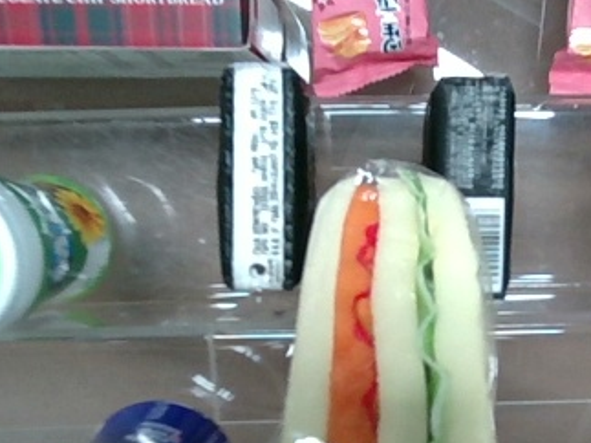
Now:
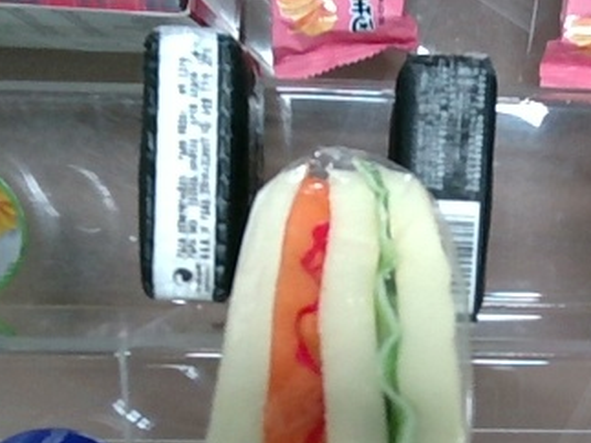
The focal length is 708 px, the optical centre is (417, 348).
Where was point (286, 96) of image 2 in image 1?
[328, 111]
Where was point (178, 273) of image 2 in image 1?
[253, 268]
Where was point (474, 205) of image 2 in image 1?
[500, 201]
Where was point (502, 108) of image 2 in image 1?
[518, 115]
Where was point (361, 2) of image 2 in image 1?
[390, 26]
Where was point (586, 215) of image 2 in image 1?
out of view
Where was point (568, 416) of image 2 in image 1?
[585, 387]
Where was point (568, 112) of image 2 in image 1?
[576, 115]
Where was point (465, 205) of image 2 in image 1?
[492, 201]
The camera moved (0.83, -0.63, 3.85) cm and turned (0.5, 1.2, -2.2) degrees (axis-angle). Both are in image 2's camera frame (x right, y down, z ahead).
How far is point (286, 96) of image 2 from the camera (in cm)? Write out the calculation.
Same point in image 1: (328, 111)
Lens distortion: small
Corrected for the turn = (328, 111) rotated by (-0.5, -1.2, 2.2) degrees = (322, 114)
Parallax in x = 322 − 286 = 36 px
Pixels from centre = 322 − 417 = -95 px
Depth = (focal length × move right − pixels from centre × move ahead) ÷ parallax = (708 × 0.83 − (-95) × 3.85) ÷ 36 = (587.64 − (-365.75)) ÷ 36 = 953.39 ÷ 36 = 26.5 cm
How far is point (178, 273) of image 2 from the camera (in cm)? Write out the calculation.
Same point in image 1: (253, 268)
Lens distortion: small
Corrected for the turn = (253, 268) rotated by (-0.5, -1.2, 2.2) degrees = (241, 267)
Parallax in x = 241 − 178 = 63 px
Pixels from centre = 241 − 417 = -176 px
Depth = (focal length × move right − pixels from centre × move ahead) ÷ parallax = (708 × 0.83 − (-176) × 3.85) ÷ 63 = (587.64 − (-677.6)) ÷ 63 = 1265.24 ÷ 63 = 20.1 cm
